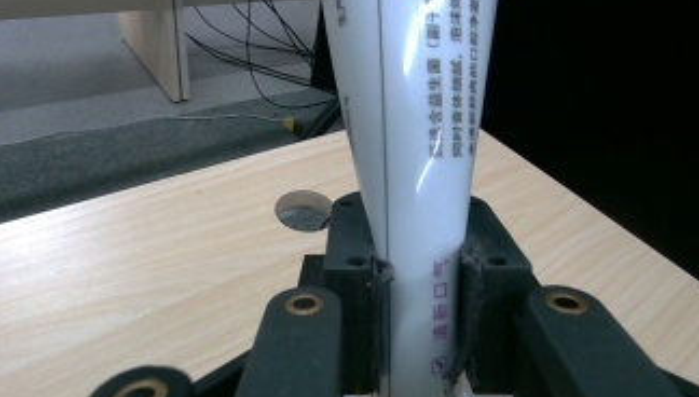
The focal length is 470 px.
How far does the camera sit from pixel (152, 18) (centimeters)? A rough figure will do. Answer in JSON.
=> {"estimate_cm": 147}
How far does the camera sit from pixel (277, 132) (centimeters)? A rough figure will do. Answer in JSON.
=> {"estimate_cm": 151}
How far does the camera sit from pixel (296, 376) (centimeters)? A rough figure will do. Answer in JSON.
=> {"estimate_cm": 6}
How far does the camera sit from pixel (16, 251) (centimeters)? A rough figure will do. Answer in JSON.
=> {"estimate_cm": 31}
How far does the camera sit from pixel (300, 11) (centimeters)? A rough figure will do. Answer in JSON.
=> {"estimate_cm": 190}
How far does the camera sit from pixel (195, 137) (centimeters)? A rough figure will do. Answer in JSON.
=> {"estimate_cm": 142}
